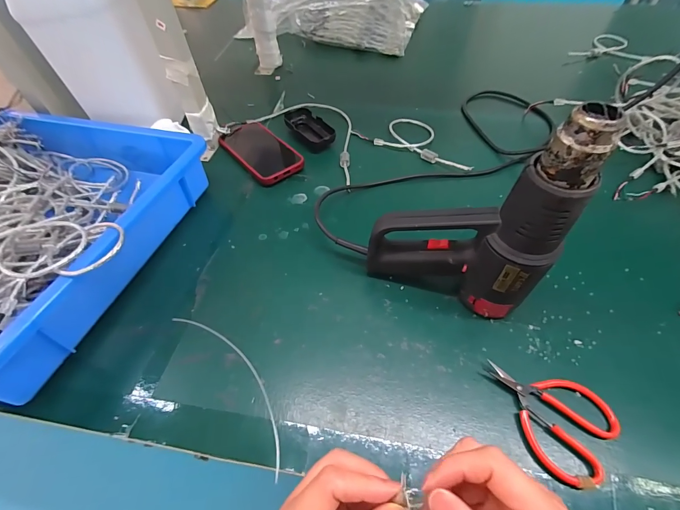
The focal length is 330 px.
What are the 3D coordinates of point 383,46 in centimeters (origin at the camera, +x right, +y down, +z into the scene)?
(10.1, -48.5, 76.5)

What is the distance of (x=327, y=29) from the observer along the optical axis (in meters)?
0.794

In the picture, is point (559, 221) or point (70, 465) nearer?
point (559, 221)

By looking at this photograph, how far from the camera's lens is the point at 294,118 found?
0.604 metres

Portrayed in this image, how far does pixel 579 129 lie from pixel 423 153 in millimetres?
340

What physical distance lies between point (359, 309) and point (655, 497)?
29.8cm

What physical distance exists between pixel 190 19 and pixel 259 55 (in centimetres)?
47.2

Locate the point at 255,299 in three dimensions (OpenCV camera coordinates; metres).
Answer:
(-0.101, 0.053, 0.395)

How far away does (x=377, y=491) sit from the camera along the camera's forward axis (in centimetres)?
18.4

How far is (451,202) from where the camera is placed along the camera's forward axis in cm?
48.1

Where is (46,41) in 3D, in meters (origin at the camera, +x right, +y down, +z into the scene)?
(-0.408, -0.297, 0.458)

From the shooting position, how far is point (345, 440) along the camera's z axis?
30.5cm

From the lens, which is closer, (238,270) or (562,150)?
(562,150)

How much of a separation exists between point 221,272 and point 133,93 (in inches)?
16.08

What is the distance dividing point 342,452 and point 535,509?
0.108 metres

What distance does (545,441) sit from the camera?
30.3 cm

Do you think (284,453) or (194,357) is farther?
(194,357)

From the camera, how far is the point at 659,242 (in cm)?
42.7

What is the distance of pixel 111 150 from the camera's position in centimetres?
51.5

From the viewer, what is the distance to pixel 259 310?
387 mm

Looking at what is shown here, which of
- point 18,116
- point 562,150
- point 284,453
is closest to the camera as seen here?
point 562,150

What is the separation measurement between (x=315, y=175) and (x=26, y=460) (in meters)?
1.780

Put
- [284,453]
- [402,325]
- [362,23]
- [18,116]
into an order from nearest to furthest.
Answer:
1. [284,453]
2. [402,325]
3. [18,116]
4. [362,23]
